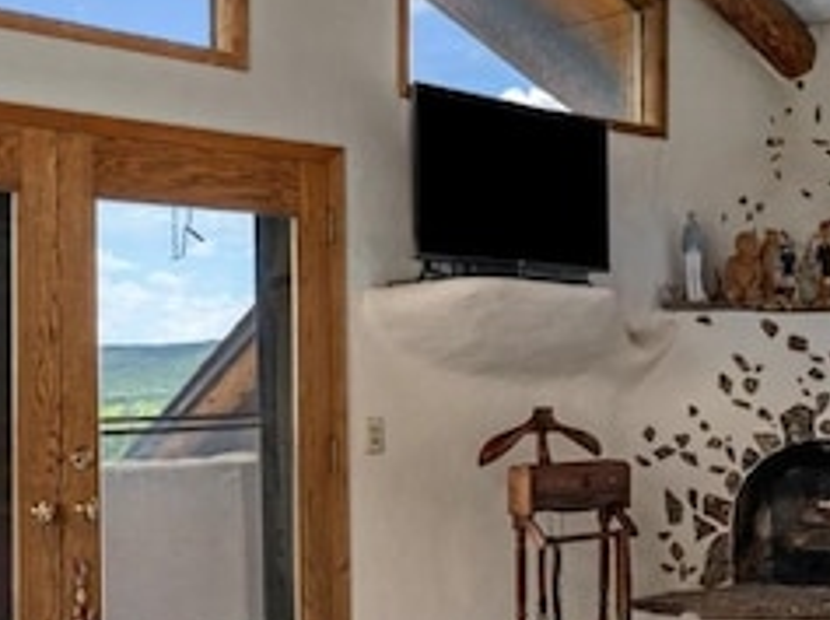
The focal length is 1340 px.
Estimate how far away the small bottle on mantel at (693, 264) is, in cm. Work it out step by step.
Opposite edges: (692, 211), (699, 306)
True size: about 35.1 cm
Size in pixels = sqrt((699 - 692)^2 + (306 - 211)^2) = 95 px
Depth = focal length * true size / size in pixels = 1340 * 35.1 / 95 = 495.1 cm
